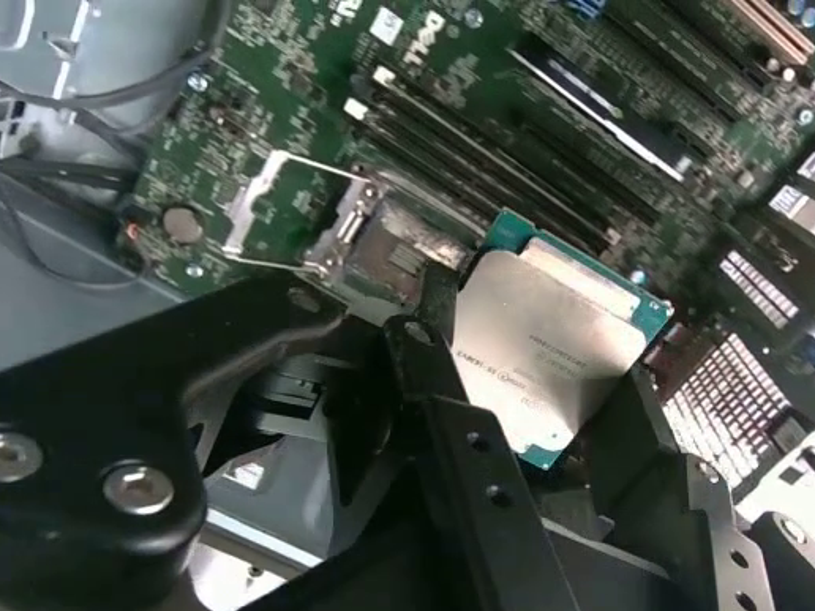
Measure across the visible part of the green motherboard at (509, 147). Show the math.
Actual span ~ 34.4 cm
Edges: (153, 147), (804, 147)
Apparent span = 804 - 153 = 651 px
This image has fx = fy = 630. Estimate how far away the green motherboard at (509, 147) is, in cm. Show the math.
Distance from the camera = focal length * actual span / apparent span = 630 * 34.4 / 651 = 33.3 cm
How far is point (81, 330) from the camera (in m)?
0.30
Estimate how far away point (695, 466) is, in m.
0.12
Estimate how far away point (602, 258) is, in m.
0.34
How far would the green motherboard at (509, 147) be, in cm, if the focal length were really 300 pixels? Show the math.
Distance from the camera = focal length * actual span / apparent span = 300 * 34.4 / 651 = 15.9 cm
